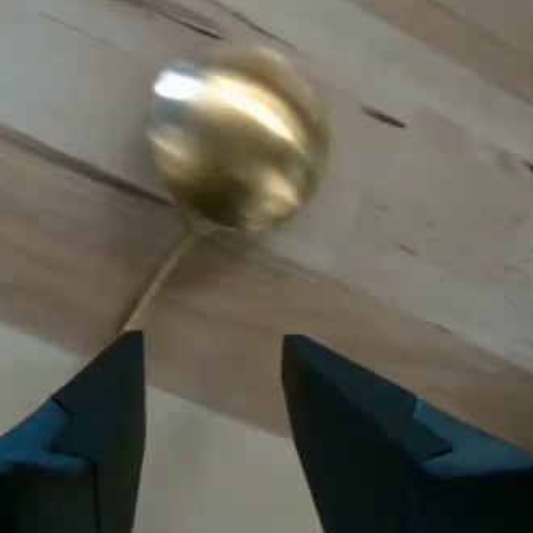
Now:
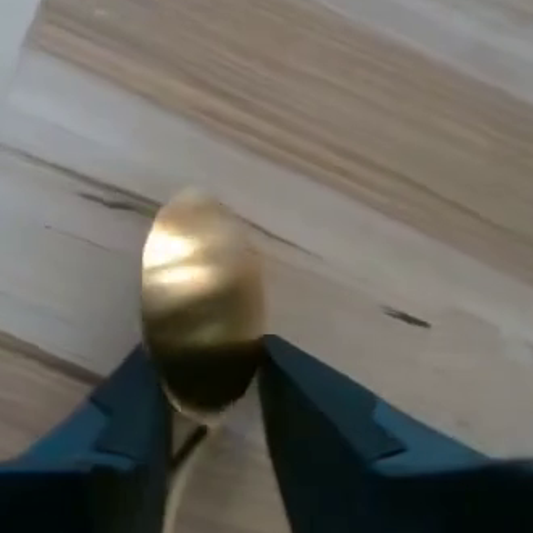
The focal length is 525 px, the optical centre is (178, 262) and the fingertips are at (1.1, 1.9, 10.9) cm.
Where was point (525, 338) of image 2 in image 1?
[489, 141]
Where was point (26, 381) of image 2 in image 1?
[23, 174]
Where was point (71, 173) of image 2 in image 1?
out of view
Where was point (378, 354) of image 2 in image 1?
[355, 152]
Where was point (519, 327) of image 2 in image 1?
[485, 130]
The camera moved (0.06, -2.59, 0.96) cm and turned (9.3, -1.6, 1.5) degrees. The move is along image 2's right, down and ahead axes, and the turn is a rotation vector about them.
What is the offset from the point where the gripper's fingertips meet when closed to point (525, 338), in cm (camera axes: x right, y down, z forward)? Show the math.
Match in image 1: (489, 141)
Lens distortion: small
Corrected for the turn = (489, 141) rotated by (-9.3, 1.6, -1.5) degrees = (499, 219)
Shift in y = 219 − 338 = -119 px
Pixels from centre = 219 − 262 = -43 px
Depth = (focal length × move down − pixels from centre × move ahead) / shift = (525 × (-2.59) − (-43) × 0.96) / (-119) = (-1359.75 − (-41.28)) / (-119) = -1318.47 / (-119) = 11.1 cm
Right of the camera = (x − centre x) × depth / focal length = (525 − 178) × 11.1 / 525 = 7.3 cm
Down from the camera = (y − centre y) × depth / focal length = (338 − 262) × 11.1 / 525 = 1.6 cm
Offset = (right, down, depth) − fingertips = (7.3, 1.6, 11.1) − (1.1, 1.9, 10.9) = (6.2, -0.3, 0.2) cm
Is that point where the fingertips would close? no
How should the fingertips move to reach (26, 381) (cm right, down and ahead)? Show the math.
Match in image 1: (23, 174)
Lens distortion: small
Corrected for the turn = (23, 174) rotated by (-9.3, 1.6, -1.5) degrees = (40, 264)
Shift in y = 264 − 381 = -117 px
Pixels from centre = 264 − 262 = 2 px
Depth = (focal length × move down − pixels from centre × move ahead) / shift = (525 × (-2.59) − 2 × 0.96) / (-117) = (-1359.75 − 1.92) / (-117) = -1361.67 / (-117) = 11.6 cm
Right of the camera = (x − centre x) × depth / focal length = (26 − 178) × 11.6 / 525 = -3.4 cm
Down from the camera = (y − centre y) × depth / focal length = (381 − 262) × 11.6 / 525 = 2.6 cm
Offset = (right, down, depth) − fingertips = (-3.4, 2.6, 11.6) − (1.1, 1.9, 10.9) = (-4.5, 0.7, 0.7) cm
Is that point where the fingertips would close? maybe
